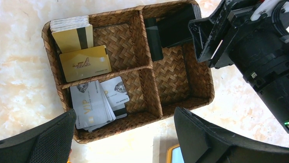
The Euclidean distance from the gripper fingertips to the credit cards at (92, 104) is 17.5 centimetres.
